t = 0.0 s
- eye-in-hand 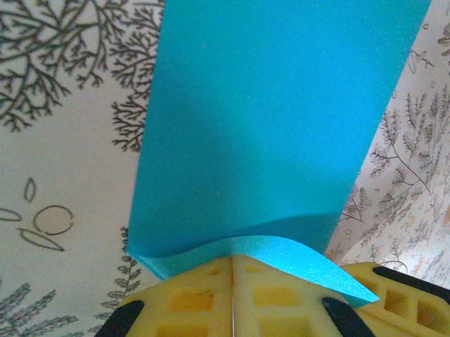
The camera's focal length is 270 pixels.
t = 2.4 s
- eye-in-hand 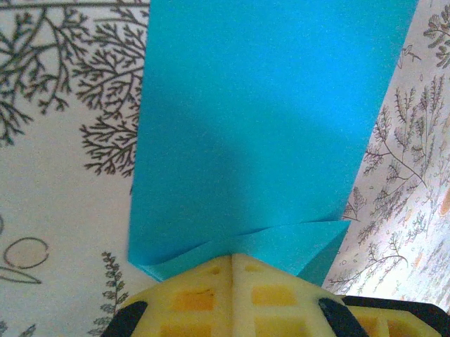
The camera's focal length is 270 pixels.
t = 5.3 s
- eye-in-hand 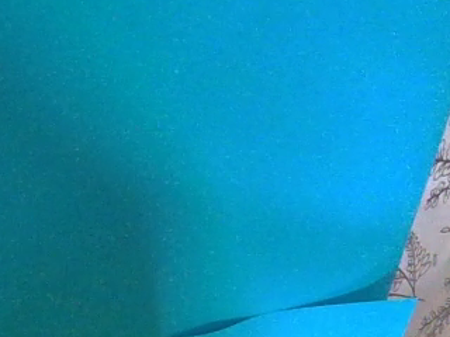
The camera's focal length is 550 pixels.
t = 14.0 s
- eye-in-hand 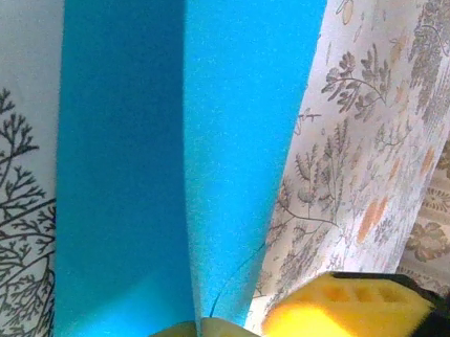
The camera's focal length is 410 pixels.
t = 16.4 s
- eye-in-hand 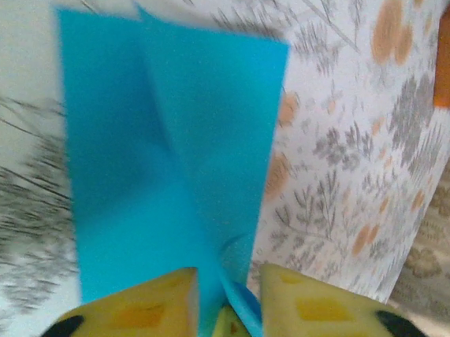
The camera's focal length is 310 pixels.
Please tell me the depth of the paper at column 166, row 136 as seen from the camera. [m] 0.112 metres
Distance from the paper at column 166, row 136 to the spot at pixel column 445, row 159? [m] 0.611 metres
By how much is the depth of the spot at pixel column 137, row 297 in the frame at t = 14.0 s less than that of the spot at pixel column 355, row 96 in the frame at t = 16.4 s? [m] 0.125 metres
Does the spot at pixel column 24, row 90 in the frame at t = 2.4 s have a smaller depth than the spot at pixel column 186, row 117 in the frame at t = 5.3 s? yes
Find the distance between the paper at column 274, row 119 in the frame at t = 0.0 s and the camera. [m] 0.084 metres
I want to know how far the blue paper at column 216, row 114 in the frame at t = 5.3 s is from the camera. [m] 0.082 metres
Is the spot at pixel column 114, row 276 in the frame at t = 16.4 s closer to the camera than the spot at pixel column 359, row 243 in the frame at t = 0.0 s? yes
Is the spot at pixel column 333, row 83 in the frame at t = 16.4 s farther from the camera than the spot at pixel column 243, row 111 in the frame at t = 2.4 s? yes
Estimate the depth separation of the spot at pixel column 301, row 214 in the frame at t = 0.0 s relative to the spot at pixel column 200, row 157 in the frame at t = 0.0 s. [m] 0.037 metres
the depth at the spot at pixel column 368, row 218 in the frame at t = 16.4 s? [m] 0.333 metres
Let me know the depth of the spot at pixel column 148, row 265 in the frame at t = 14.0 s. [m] 0.088 metres
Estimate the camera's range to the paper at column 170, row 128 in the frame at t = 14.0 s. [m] 0.081 metres
